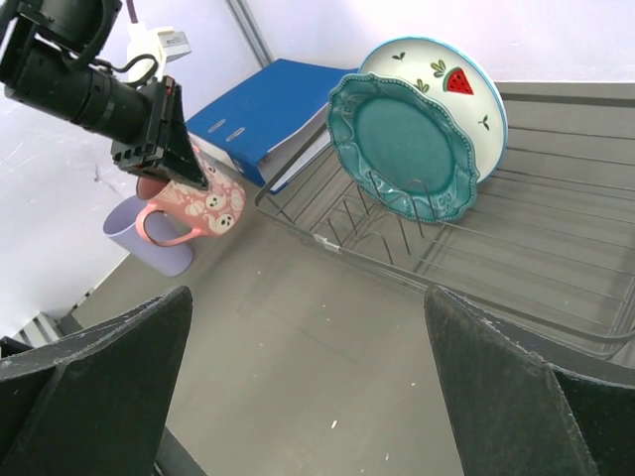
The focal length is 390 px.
Input: What lateral direction in this image must the pink ghost-patterned cup near (210, 212) travel to become aligned with the gripper?
Output: right
Input: In the wrist camera image, which vertical direction is the dish rack near (541, 253) from the teal scalloped plate near (400, 144)? Reply with down or up.
Output: down
Input: which way does the pink ghost-patterned cup near (210, 212) need to move to get to the teal scalloped plate near (400, 144)? left or right?
Output: right
Input: Which side of the dish rack near (541, 253) is the pink ghost-patterned cup near (210, 212) on in the image, left or right?
Output: left
